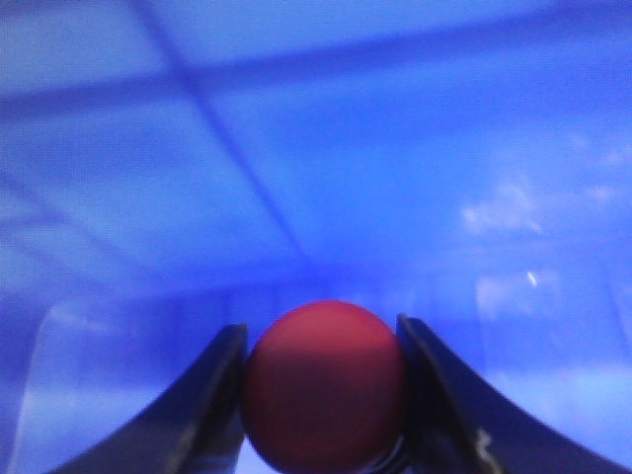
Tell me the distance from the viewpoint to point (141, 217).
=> 13.1 centimeters
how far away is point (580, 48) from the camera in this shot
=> 8.7 centimeters
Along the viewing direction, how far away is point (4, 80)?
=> 8.8 centimeters
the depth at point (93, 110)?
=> 9.6 centimeters
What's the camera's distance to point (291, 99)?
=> 9.5 centimeters
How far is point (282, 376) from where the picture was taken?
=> 10.0 centimeters
